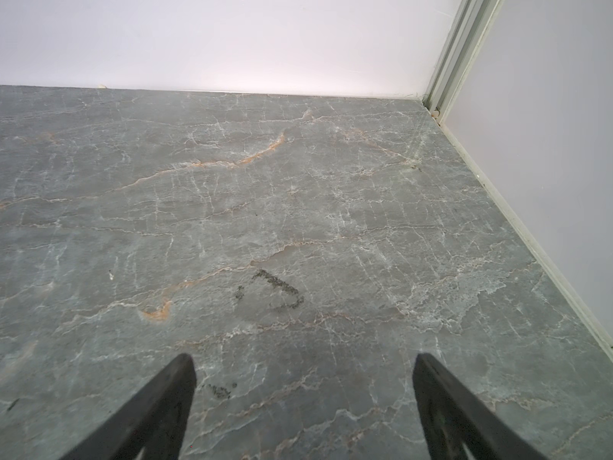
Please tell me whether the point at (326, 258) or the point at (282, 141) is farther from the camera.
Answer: The point at (282, 141), it's more distant.
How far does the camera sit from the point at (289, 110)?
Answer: The camera is 348 millimeters from the point at (289, 110).
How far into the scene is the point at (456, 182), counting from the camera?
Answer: It's about 287 millimeters away.
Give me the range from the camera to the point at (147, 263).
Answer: 196 millimeters, roughly.
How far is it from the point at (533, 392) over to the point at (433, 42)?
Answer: It comes to 420 millimeters.
